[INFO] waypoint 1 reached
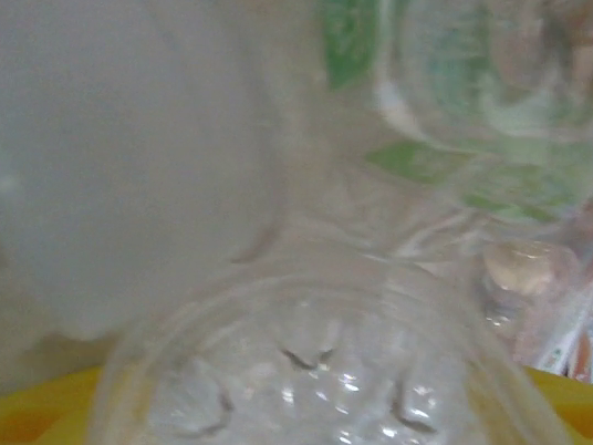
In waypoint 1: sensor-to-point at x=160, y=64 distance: 2.7in
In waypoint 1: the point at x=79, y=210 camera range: 2.7in
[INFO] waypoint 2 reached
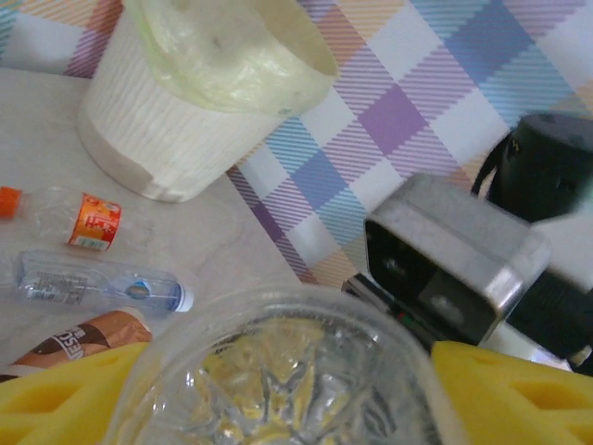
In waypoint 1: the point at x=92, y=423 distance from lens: 2.6in
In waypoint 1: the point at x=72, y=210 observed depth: 2.7in
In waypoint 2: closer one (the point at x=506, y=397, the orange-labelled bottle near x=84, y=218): The point at x=506, y=397
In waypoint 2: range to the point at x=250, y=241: 25.6in
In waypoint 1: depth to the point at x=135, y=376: 3.2in
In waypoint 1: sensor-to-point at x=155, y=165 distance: 3.0in
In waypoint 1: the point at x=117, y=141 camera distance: 2.7in
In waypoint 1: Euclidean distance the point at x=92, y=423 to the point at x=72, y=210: 1.3in
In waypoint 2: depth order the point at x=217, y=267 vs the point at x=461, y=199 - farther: The point at x=217, y=267
